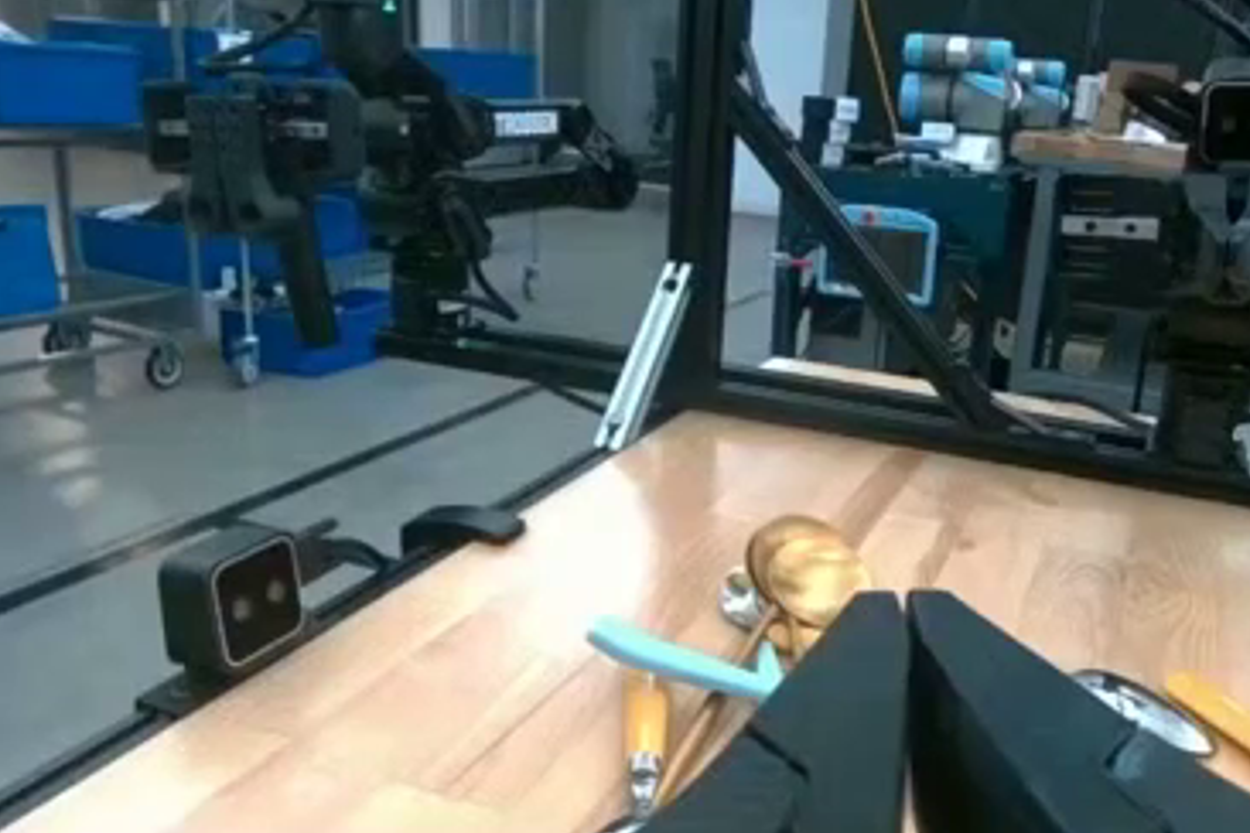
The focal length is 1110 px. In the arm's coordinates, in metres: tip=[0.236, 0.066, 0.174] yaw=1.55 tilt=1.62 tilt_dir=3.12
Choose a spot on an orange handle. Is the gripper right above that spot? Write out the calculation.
Orange handle: at (1200, 694)
Going straight down, the gripper lands: below the picture
Gap right in the picture: about 0.175 m
Gap up in the picture: about 0.313 m
Picture right, in the arm's axes = (cos(yaw), sin(yaw)) = (cos(1.55), sin(1.55)) = (0.021, 1.000)
Picture up, in the arm's axes = (-sin(yaw), cos(yaw)) = (-1.000, 0.021)
Move = gap right * picture right + gap up * picture up = 0.175 * (0.021, 1.000) + 0.313 * (-1.000, 0.021) = (-0.309, 0.182) m
Target = tip + move = (0.236, 0.066) + (-0.309, 0.182) = (-0.073, 0.248) m
Length of the move = sqrt((-0.309)^2 + 0.182^2) = 0.359 m
Lined up (within 0.02 m)? 0.359 >= 0.02, so no
